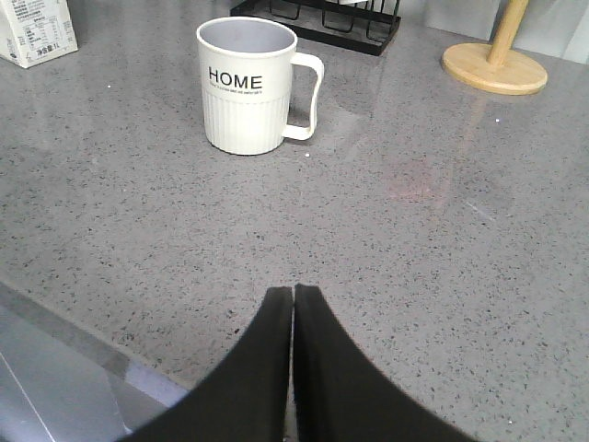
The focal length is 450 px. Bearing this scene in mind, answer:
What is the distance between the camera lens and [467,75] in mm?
579

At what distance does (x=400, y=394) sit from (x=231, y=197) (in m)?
0.306

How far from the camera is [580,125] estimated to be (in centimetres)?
51.9

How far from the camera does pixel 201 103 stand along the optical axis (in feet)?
1.567

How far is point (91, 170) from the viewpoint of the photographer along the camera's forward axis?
37.7cm

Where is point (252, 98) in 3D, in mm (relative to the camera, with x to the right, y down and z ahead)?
(-32, -92, 374)

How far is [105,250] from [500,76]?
1.683ft

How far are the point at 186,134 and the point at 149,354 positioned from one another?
0.230 metres

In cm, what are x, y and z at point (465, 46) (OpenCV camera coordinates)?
(24.5, -23.1, 64.5)

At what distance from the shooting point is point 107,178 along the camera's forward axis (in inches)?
14.63

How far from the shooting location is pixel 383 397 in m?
0.068

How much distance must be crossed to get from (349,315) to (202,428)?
0.240 metres

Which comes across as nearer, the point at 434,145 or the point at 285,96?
the point at 285,96

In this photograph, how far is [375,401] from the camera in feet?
0.217

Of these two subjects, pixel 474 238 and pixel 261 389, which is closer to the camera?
pixel 261 389

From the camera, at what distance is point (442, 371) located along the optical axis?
0.873 feet

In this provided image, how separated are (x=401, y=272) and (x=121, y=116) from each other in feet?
0.997

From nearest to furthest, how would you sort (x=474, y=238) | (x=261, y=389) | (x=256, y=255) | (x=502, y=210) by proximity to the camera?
(x=261, y=389), (x=256, y=255), (x=474, y=238), (x=502, y=210)

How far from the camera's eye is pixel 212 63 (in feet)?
1.198

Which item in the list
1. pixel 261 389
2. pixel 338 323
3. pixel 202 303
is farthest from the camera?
pixel 202 303

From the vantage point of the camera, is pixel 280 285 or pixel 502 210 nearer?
pixel 280 285

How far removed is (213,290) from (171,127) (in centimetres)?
20.4

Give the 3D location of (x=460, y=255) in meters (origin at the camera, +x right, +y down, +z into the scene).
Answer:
(0.126, 0.034, 0.340)
